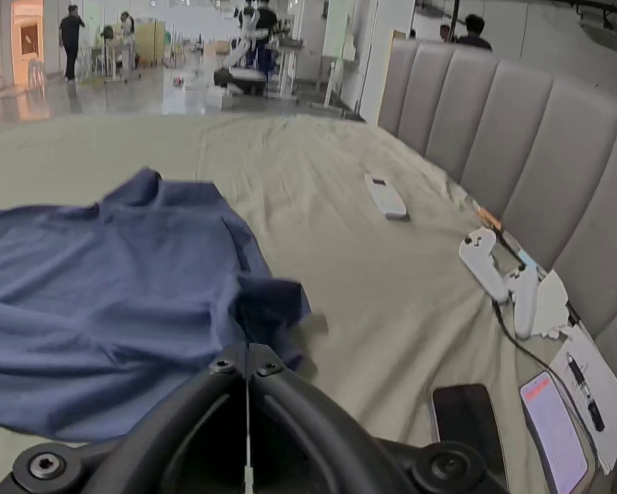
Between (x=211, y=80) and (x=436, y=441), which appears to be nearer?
(x=436, y=441)

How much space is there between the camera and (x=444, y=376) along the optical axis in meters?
0.264

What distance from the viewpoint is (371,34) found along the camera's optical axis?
2725 millimetres

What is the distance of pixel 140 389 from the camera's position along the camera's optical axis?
189 millimetres

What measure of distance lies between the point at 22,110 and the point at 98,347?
471.8 cm

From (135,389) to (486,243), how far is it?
48.7 centimetres

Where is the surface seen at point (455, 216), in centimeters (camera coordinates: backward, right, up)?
(-54.6, 30.1, 5.5)

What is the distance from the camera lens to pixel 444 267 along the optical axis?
41.1 centimetres

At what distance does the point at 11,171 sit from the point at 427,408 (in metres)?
0.790

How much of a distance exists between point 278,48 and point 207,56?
2981mm

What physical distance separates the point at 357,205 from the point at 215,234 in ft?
0.878

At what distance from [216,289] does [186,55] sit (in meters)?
6.773

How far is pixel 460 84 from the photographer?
1.962 ft

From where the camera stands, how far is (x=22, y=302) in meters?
0.195

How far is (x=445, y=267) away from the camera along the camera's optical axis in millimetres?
409

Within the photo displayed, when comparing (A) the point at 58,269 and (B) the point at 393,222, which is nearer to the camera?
(A) the point at 58,269

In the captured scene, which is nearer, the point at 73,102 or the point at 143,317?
the point at 143,317

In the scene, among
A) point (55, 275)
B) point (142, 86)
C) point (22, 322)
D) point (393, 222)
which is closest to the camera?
point (22, 322)

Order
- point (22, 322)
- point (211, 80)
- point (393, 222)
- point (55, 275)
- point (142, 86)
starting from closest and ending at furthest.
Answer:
1. point (22, 322)
2. point (55, 275)
3. point (393, 222)
4. point (142, 86)
5. point (211, 80)

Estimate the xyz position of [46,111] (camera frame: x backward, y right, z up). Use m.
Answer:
(-2.313, -3.254, 1.698)

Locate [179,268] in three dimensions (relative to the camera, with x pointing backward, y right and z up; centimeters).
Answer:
(-28.8, -13.7, -2.5)

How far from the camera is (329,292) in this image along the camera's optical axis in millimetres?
327

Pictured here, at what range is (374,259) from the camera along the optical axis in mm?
391
